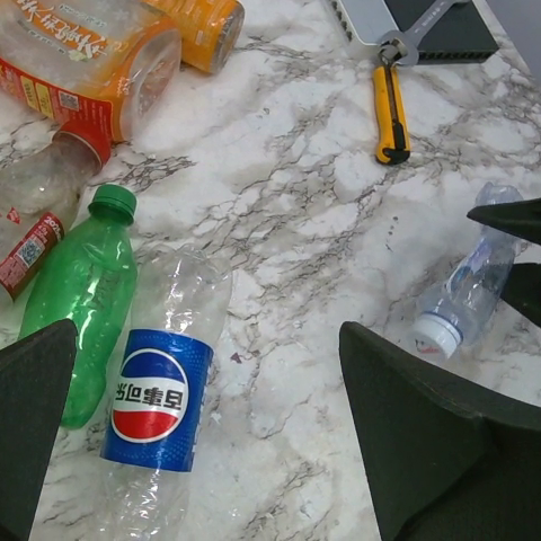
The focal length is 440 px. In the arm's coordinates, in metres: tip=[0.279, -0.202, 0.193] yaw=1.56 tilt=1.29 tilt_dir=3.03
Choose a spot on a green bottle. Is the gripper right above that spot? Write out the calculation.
Green bottle: pixel (83, 286)
Where the gripper would land: (146, 385)
Offset right in the picture ≈ -0.041 m
Offset up in the picture ≈ 0.055 m
Picture right, in the arm's axes = (cos(yaw), sin(yaw)) = (cos(1.56), sin(1.56)) = (0.011, 1.000)
Picture up, in the arm's axes = (-sin(yaw), cos(yaw)) = (-1.000, 0.011)
Move = offset right * picture right + offset up * picture up = -0.041 * (0.011, 1.000) + 0.055 * (-1.000, 0.011) = (-0.055, -0.040) m
Target = tip + move = (0.279, -0.202) + (-0.055, -0.040) = (0.224, -0.242) m
Length of the move = sqrt((-0.055)^2 + (-0.040)^2) = 0.068 m
Lined up (within 0.02 m)? 0.068 >= 0.02, so no
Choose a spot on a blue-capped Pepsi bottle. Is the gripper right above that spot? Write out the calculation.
Blue-capped Pepsi bottle: pixel (182, 299)
Where the gripper would land: (146, 385)
Offset right in the picture ≈ 0.020 m
Offset up in the picture ≈ 0.056 m
Picture right, in the arm's axes = (cos(yaw), sin(yaw)) = (cos(1.56), sin(1.56)) = (0.011, 1.000)
Picture up, in the arm's axes = (-sin(yaw), cos(yaw)) = (-1.000, 0.011)
Move = offset right * picture right + offset up * picture up = 0.020 * (0.011, 1.000) + 0.056 * (-1.000, 0.011) = (-0.056, 0.021) m
Target = tip + move = (0.279, -0.202) + (-0.056, 0.021) = (0.223, -0.181) m
Length of the move = sqrt((-0.056)^2 + 0.021^2) = 0.060 m
Lined up (within 0.02 m)? 0.060 >= 0.02, so no
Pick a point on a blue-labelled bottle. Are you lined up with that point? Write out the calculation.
Blue-labelled bottle: pixel (457, 309)
Where the gripper would land: (146, 385)
Offset right in the picture ≈ 0.206 m
Offset up in the picture ≈ 0.057 m
Picture right, in the arm's axes = (cos(yaw), sin(yaw)) = (cos(1.56), sin(1.56)) = (0.011, 1.000)
Picture up, in the arm's axes = (-sin(yaw), cos(yaw)) = (-1.000, 0.011)
Move = offset right * picture right + offset up * picture up = 0.206 * (0.011, 1.000) + 0.057 * (-1.000, 0.011) = (-0.055, 0.207) m
Target = tip + move = (0.279, -0.202) + (-0.055, 0.207) = (0.224, 0.005) m
Length of the move = sqrt((-0.055)^2 + 0.207^2) = 0.214 m
Lined up (within 0.02 m)? 0.214 >= 0.02, so no
